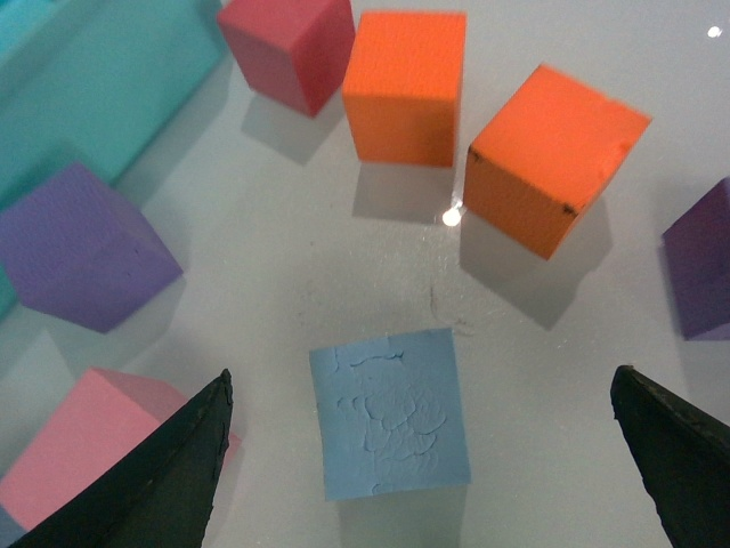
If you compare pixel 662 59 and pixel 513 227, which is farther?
pixel 662 59

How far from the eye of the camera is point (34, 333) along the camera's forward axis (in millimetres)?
290

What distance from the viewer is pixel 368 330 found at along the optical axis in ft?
0.853

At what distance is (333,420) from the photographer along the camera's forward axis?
0.181 meters

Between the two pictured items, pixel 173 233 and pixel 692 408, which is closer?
pixel 692 408

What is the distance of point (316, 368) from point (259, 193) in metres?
0.157

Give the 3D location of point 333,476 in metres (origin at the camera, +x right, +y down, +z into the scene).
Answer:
(-0.012, 0.076, 0.174)

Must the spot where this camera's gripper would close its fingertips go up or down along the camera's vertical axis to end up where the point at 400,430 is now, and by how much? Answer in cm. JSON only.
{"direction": "down", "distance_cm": 3.6}

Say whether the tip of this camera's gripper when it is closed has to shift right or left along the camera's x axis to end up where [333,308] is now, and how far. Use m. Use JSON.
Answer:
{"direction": "left", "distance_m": 0.027}

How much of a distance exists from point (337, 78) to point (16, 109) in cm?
18.6

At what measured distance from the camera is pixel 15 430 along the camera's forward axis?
0.885ft

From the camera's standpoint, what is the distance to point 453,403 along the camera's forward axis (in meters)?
0.176

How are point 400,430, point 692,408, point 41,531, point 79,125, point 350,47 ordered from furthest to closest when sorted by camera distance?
point 350,47
point 79,125
point 400,430
point 692,408
point 41,531

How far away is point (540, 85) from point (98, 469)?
0.879 feet

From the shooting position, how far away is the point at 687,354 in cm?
23.1

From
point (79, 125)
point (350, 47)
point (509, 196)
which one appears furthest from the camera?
point (350, 47)

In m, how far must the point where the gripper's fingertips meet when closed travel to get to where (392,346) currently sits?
0.088

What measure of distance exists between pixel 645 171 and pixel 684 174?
0.83 inches

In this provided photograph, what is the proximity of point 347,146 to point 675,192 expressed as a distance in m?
0.200

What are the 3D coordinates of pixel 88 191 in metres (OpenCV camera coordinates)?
(-0.147, -0.047, 0.239)

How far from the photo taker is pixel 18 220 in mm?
236

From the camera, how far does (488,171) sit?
22.3 centimetres

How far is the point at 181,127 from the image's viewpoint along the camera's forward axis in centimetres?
33.2

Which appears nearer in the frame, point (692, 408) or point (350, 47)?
point (692, 408)

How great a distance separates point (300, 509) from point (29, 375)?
19.2 centimetres

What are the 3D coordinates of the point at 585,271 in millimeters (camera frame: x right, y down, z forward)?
(123, -5, 253)

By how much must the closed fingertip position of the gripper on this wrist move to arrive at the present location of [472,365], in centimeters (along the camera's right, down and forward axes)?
(5.0, 2.4, 14.5)
